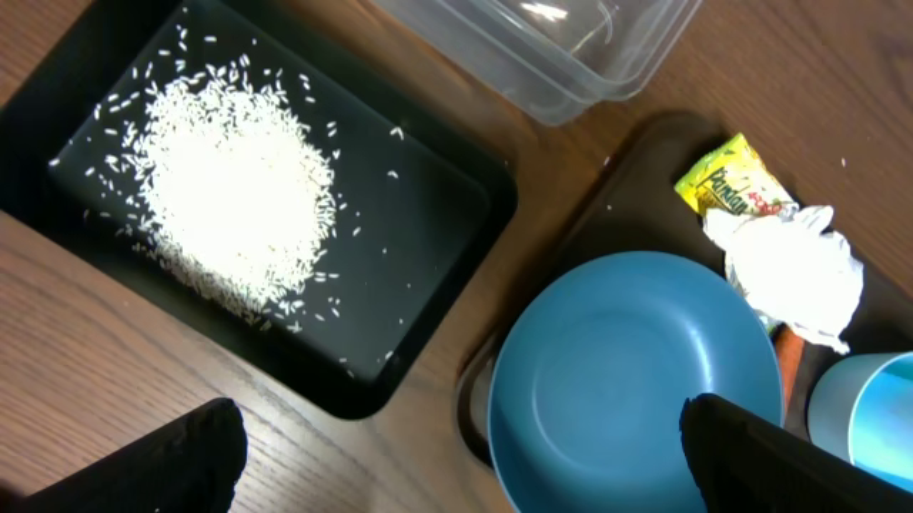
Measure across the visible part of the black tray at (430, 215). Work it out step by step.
True size ≈ 28.6 cm
Opposite edges: (54, 49), (451, 304)
Apparent size = √((451 − 54)² + (304 − 49)²) = 472 px
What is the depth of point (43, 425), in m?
0.29
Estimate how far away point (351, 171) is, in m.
0.32
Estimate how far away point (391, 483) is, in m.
0.32
